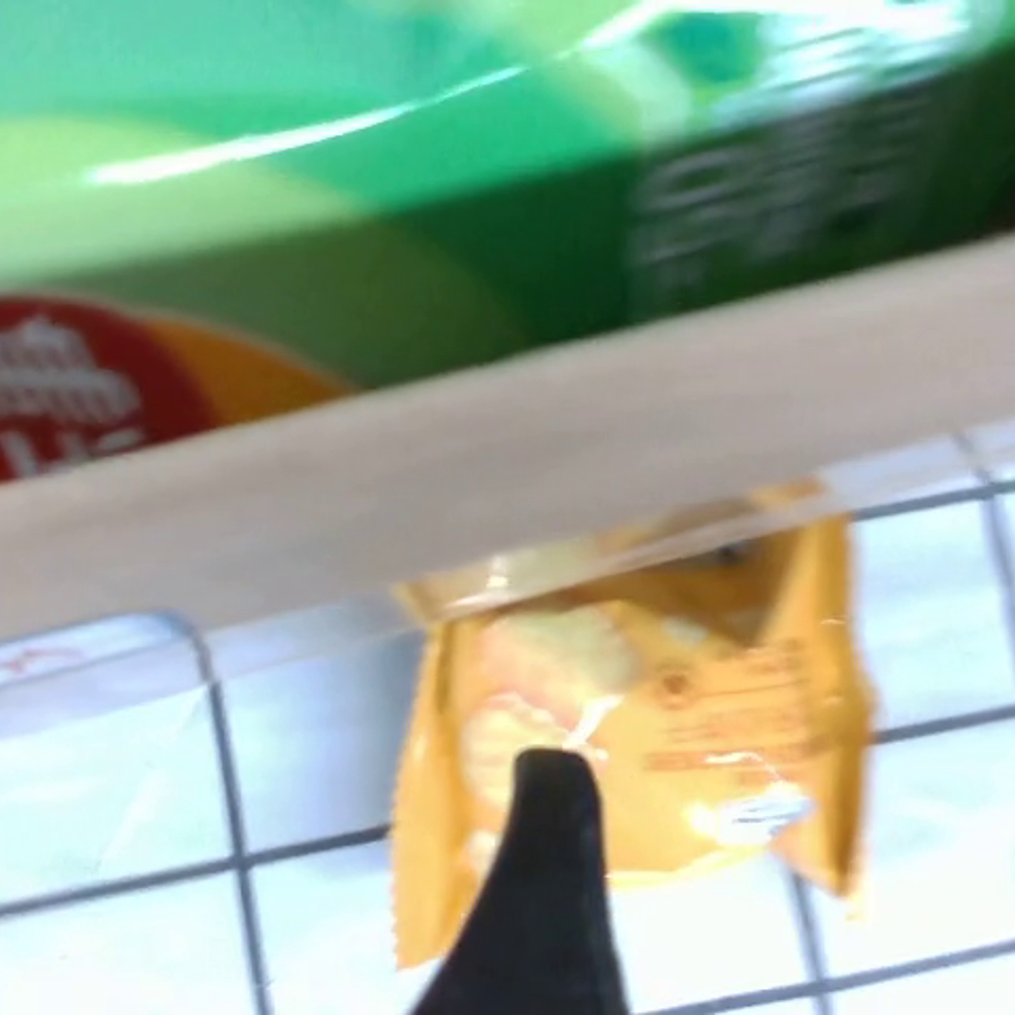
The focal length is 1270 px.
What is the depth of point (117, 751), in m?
0.243
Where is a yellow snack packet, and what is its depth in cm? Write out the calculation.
Pixel: (705, 681)
Endpoints: (401, 778), (870, 701)
Size in pixels = √((870 − 401)² + (778 − 701)²) = 475 px
Actual size ≈ 8.2 cm
Depth = focal length × actual size ÷ size in pixels = 1270 × 8.2 ÷ 475 = 21.9 cm
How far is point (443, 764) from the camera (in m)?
0.220
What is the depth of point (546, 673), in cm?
21.5
